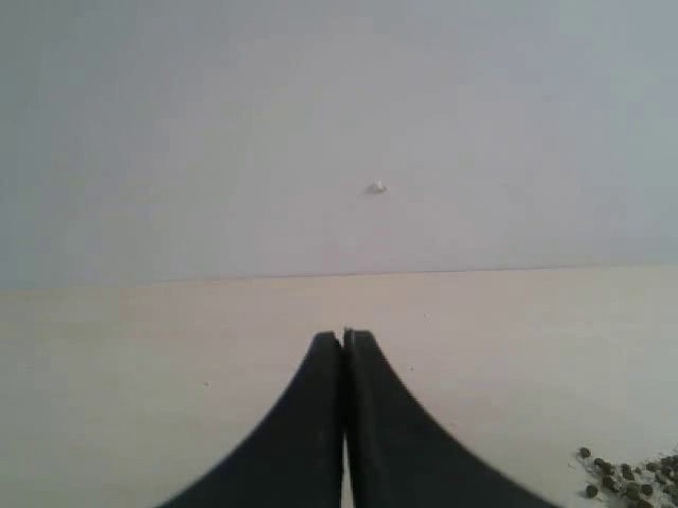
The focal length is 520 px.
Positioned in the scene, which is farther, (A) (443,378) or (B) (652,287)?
(B) (652,287)

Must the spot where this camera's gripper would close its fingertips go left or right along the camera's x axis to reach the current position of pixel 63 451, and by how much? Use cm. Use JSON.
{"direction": "left", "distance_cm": 21.2}

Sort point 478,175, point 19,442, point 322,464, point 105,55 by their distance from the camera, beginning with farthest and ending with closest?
1. point 478,175
2. point 105,55
3. point 19,442
4. point 322,464

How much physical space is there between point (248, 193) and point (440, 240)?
0.874ft

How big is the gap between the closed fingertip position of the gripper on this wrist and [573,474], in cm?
35.8

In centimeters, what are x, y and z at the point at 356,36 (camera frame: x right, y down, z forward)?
(2.2, -21.9, 59.2)

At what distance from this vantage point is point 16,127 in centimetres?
58.1

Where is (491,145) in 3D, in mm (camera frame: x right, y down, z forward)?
(197, -108, 668)

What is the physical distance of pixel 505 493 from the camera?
6.0 centimetres

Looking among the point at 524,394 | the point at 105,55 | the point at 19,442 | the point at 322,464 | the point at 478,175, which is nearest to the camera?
the point at 322,464

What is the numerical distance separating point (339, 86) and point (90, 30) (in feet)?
0.889

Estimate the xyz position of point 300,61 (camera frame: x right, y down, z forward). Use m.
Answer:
(-0.041, -0.192, 0.594)

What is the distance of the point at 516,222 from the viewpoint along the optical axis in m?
0.718

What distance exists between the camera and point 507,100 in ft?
2.124

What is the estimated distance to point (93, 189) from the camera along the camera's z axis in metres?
0.620

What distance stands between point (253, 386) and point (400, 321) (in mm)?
195

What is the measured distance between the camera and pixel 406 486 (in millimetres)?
62

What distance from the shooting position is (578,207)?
722mm

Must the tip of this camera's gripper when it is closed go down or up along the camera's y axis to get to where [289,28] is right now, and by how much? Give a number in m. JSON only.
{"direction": "up", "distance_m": 0.255}

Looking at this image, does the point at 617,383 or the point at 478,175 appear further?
the point at 478,175

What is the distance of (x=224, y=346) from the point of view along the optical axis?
54.4cm

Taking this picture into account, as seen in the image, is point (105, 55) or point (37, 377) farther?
point (105, 55)

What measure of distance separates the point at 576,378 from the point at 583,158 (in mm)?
315

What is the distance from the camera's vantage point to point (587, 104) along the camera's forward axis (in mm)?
664

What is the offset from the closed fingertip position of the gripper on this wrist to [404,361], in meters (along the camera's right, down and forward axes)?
(0.066, 0.100, 0.406)

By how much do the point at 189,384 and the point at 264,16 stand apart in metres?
0.389

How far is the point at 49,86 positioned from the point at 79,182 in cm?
11.0
